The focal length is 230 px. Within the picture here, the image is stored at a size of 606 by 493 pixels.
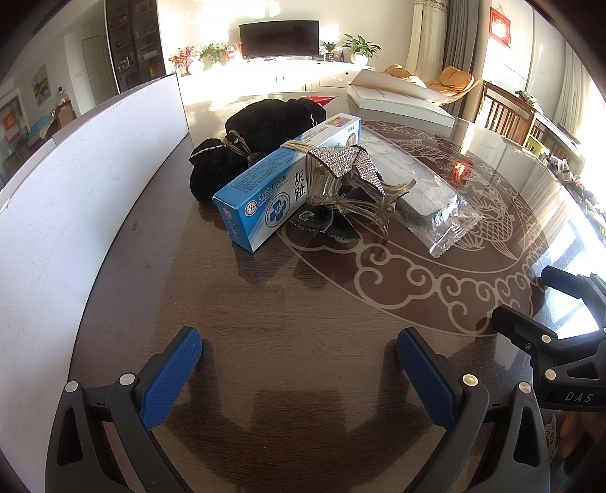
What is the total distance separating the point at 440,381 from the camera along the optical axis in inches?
2.51

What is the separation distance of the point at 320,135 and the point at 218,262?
0.376ft

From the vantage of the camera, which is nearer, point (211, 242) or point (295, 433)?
point (295, 433)

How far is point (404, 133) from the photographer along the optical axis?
277mm

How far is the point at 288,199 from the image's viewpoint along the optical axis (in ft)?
0.488

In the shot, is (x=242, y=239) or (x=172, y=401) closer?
(x=172, y=401)

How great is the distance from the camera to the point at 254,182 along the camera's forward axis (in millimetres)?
125

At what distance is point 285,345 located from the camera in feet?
0.373

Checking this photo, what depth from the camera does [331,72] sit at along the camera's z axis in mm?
1954

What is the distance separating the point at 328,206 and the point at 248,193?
0.052 m

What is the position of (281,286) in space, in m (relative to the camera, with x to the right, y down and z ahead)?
(-0.009, 0.013, 0.134)

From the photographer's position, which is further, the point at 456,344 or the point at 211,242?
the point at 211,242

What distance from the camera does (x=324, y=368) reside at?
4.19 inches

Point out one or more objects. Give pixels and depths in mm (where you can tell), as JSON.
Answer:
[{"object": "white board", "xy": [95, 182]}, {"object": "blue medicine box", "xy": [265, 190], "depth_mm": 127}]

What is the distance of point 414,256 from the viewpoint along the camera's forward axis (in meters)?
0.145

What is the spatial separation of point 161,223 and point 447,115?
51.8 centimetres

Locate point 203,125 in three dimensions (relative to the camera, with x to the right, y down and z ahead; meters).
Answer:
(-0.148, -0.220, 0.304)

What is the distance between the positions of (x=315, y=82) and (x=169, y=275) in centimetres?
282.7
